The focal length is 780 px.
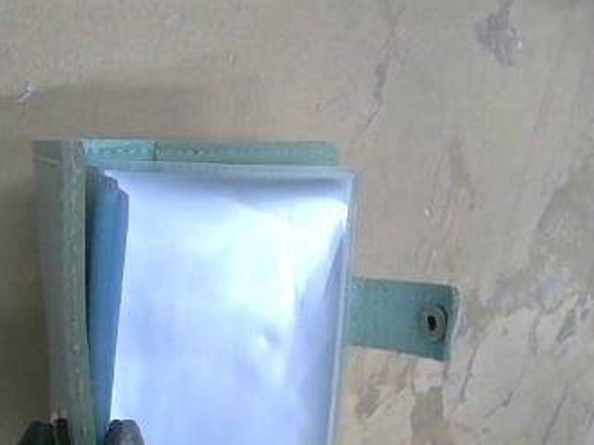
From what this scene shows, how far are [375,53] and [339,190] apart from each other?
131 millimetres

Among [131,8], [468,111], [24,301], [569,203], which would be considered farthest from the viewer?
[569,203]

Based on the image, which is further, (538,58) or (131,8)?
(538,58)

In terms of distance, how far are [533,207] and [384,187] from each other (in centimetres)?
11.7

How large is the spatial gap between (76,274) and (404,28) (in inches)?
8.46

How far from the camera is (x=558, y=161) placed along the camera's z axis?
0.424 meters

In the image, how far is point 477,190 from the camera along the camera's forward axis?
371 mm

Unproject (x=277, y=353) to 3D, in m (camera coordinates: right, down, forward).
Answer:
(-0.005, 0.032, 0.190)

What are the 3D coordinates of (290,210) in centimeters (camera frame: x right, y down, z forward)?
(-0.2, -0.3, 18.9)

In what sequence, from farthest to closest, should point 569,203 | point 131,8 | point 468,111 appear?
1. point 569,203
2. point 468,111
3. point 131,8

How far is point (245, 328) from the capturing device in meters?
0.188

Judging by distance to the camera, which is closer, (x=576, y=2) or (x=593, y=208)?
(x=576, y=2)

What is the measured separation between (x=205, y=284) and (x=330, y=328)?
0.032 m

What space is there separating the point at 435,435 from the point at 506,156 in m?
0.131

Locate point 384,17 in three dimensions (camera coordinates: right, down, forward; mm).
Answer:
(30, -75, 312)

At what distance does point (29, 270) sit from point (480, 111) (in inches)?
8.97

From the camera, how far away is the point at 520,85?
1.275ft

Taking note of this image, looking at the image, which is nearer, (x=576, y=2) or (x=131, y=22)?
(x=131, y=22)

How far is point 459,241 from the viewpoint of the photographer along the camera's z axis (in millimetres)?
365

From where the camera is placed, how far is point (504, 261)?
395 mm

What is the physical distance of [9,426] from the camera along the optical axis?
0.669 ft

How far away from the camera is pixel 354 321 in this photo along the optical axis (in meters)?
0.198

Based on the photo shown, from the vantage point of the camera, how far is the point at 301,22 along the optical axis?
0.279 metres
